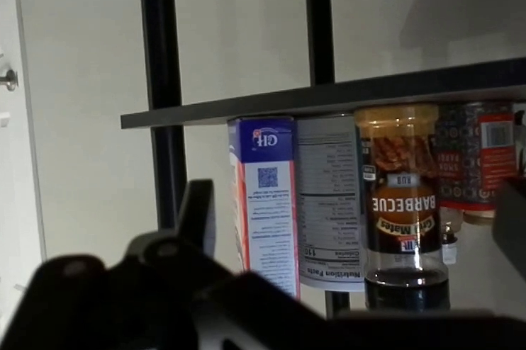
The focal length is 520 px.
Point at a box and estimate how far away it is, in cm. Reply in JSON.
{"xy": [263, 140], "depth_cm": 36.4}
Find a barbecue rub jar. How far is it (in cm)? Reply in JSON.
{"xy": [405, 270], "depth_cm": 33.9}
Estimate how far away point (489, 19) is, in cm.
65.6
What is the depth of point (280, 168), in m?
0.366
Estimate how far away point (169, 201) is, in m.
0.456
